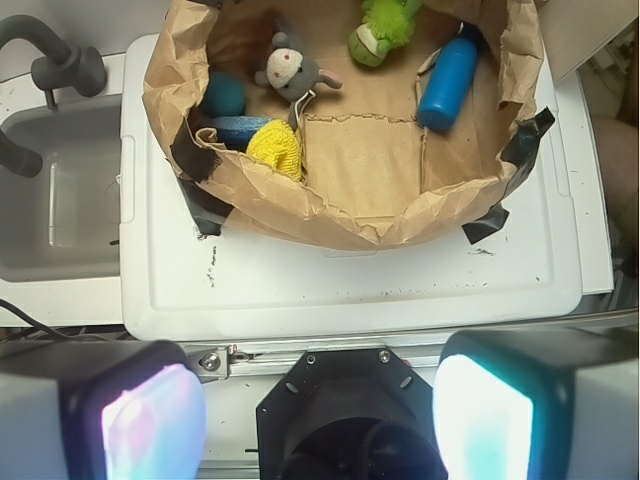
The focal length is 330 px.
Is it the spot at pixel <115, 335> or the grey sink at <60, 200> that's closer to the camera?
The spot at pixel <115, 335>.
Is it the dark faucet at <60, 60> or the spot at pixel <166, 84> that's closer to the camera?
The spot at pixel <166, 84>.
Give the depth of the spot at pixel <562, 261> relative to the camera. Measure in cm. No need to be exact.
28 cm.
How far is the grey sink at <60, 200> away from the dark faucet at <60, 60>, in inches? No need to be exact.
6 in.
